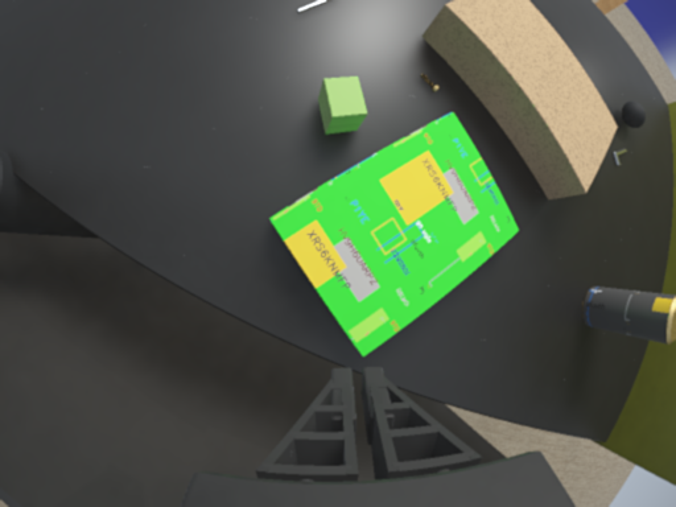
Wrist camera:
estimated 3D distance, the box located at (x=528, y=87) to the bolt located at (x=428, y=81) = 98 mm
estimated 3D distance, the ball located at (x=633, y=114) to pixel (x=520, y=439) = 1694 mm
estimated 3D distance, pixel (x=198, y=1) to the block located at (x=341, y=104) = 206 mm
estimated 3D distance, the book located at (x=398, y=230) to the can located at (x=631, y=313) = 291 mm
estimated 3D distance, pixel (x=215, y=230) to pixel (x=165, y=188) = 57 mm
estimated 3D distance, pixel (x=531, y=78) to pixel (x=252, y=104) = 260 mm
